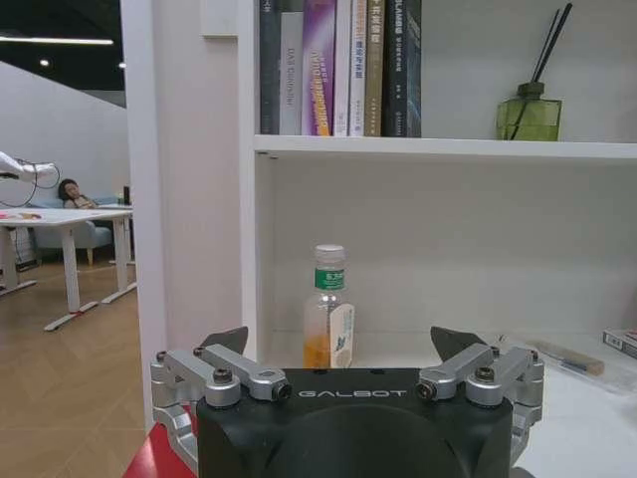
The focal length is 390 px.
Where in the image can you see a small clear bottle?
(327, 308)

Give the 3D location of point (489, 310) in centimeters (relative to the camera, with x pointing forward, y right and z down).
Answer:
(73.7, 32.2, 12.1)

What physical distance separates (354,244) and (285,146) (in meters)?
0.294

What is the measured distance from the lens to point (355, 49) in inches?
19.22

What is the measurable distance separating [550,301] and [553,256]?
8.7cm

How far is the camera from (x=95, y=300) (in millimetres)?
3103

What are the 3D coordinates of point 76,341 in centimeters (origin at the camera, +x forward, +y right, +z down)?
(236.3, -148.8, 57.8)

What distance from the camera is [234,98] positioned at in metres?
0.667

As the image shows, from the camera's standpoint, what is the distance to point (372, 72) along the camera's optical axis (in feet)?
1.584

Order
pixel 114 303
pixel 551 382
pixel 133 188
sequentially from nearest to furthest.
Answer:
pixel 551 382, pixel 133 188, pixel 114 303

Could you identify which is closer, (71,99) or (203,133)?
(203,133)

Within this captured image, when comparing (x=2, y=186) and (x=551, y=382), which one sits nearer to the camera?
(x=551, y=382)

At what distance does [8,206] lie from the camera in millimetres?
3501

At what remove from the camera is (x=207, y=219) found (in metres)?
0.710

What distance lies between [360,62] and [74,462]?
5.369 feet

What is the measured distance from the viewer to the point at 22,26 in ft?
12.575

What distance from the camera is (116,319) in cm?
273.8

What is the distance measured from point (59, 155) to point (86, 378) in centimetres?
322.7
